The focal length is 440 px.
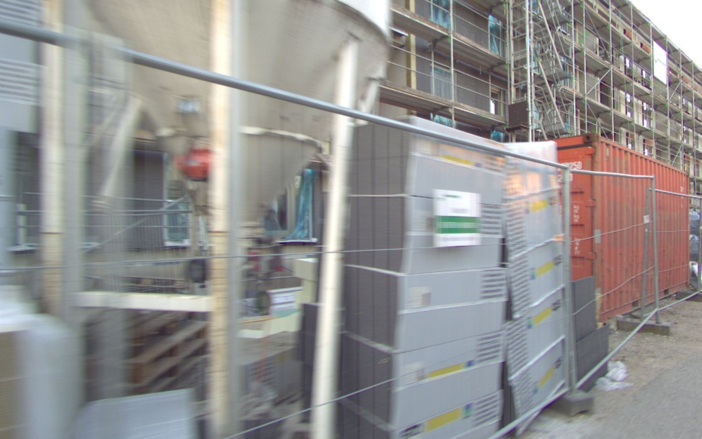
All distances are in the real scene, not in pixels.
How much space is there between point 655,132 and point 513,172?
29.1m

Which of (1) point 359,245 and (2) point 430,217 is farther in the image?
(1) point 359,245

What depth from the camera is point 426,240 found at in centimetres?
239

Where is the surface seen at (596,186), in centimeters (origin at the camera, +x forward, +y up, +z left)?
(581, 43, -332)

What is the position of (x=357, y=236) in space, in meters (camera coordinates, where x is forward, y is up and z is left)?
(2.63, -0.10, -0.04)

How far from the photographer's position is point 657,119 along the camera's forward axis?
2772cm

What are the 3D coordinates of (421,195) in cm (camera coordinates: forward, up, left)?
(228, 12, -37)

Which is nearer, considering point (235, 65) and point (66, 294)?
point (235, 65)

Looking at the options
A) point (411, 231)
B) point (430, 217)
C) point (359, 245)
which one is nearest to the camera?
point (411, 231)

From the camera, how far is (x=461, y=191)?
2.56m

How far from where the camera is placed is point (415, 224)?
231 cm

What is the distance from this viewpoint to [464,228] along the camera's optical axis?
2.54m

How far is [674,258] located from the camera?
8582 mm

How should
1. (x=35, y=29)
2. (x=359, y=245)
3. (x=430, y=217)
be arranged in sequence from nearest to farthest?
(x=35, y=29) → (x=430, y=217) → (x=359, y=245)

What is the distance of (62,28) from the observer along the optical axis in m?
1.16

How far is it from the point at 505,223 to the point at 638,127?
88.0 ft

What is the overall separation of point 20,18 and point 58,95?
2.22 m

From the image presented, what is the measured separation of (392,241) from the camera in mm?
2405

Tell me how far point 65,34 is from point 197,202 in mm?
2643

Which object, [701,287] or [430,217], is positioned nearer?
[430,217]

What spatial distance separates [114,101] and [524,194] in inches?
109

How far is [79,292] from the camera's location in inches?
173

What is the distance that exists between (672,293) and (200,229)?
9.62 metres
